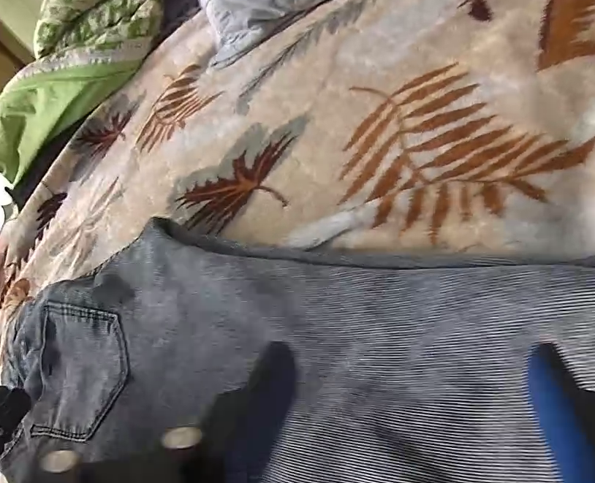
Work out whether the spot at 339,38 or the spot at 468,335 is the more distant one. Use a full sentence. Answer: In terms of distance to the camera, between the spot at 339,38 and the spot at 468,335 the larger belongs to the spot at 339,38.
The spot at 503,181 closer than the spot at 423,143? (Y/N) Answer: Y
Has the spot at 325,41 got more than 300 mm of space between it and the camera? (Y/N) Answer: Y
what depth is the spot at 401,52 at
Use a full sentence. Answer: Relative to the camera, the spot at 401,52 sits at a depth of 316 mm.
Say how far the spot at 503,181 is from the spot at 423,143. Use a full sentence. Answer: The vector from the spot at 503,181 to the spot at 423,143 has a length of 67 mm.
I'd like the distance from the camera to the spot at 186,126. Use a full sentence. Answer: The distance between the lens and the spot at 186,126 is 469 mm.
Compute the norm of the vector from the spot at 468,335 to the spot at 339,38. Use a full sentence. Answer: The segment joining the spot at 468,335 and the spot at 339,38 has a length of 311 mm.
